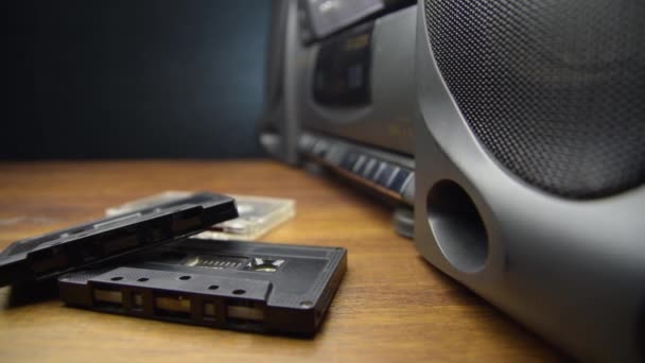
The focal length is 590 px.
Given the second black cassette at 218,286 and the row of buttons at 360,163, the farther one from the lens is the row of buttons.
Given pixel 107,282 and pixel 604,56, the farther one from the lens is pixel 107,282.
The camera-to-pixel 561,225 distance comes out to 17.9 cm.
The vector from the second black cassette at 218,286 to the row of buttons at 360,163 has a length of 16.7 cm.
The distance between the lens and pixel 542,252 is 18.3 cm.
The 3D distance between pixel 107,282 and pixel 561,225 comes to 15.8 cm.
